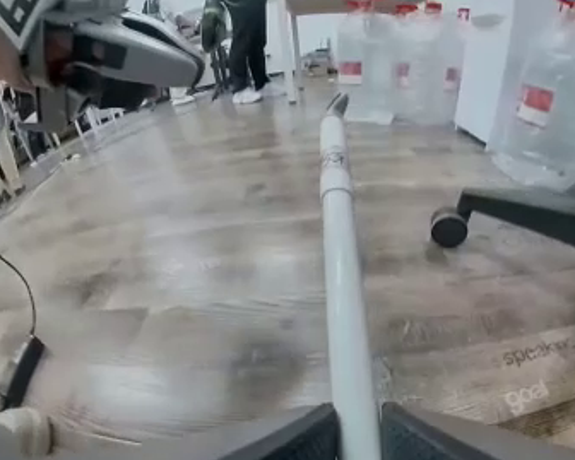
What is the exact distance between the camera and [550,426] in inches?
4.82

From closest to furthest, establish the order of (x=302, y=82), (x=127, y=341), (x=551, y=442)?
1. (x=551, y=442)
2. (x=127, y=341)
3. (x=302, y=82)

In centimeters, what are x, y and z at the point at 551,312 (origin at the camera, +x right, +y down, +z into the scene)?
(35.6, 9.9, 22.3)

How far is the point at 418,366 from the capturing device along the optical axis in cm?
22.7

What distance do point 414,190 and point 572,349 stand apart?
44.4 cm

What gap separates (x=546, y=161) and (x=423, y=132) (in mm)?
514

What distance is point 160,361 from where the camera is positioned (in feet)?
1.008

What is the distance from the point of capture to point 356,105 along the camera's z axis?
111.9cm

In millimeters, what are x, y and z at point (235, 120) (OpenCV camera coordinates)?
(-308, -619, 1508)

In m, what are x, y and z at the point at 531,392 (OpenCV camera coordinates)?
(0.251, 0.166, 0.159)

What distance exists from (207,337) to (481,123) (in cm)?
103.8

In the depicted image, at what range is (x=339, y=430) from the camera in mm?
86

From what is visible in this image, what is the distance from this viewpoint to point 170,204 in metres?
0.695

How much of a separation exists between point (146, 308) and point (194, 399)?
188 mm

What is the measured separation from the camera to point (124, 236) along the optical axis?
1.994 feet

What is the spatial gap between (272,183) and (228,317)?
1.333 feet

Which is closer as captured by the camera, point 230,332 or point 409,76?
point 230,332

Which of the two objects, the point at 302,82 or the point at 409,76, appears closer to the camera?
the point at 409,76

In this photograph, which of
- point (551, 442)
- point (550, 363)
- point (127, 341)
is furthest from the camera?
point (127, 341)

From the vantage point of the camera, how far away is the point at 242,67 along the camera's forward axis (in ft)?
6.569

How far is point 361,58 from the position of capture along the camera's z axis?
1.029 metres

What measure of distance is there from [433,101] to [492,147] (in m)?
0.388

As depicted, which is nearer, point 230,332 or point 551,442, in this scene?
point 551,442
